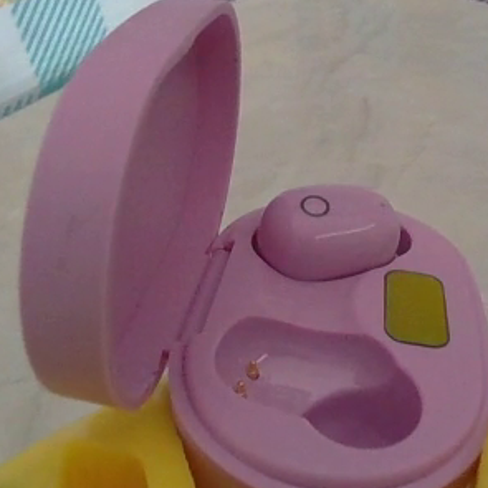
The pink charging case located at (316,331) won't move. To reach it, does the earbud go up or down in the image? down
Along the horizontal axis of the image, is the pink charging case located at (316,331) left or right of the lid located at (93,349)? right
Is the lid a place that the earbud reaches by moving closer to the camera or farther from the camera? closer
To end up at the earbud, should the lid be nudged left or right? right
